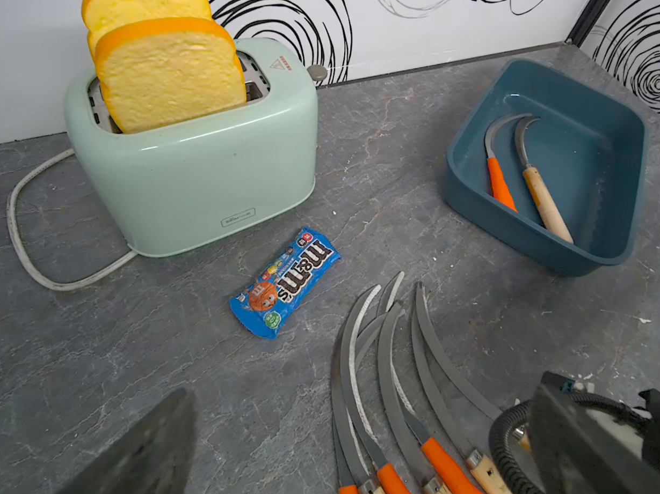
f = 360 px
(1) Plotting raw top-origin pixel (x, y) centers on a standard y-up chart, which point sits nearer the chart's top, the toaster at <188, 181> or the orange-handled sickle at <468, 493>?
Solution: the orange-handled sickle
(2) To separate the toaster at <188, 181> from the orange-handled sickle at <468, 493> by inserting the gripper between them, on which side of the orange-handled sickle at <468, 493> does it enter in the image, left or right?
Solution: left
(3) Turn this photo 90° to the right: does the orange-handled sickle at <468, 493> end up below or above the toaster at <188, 181>?
Solution: below
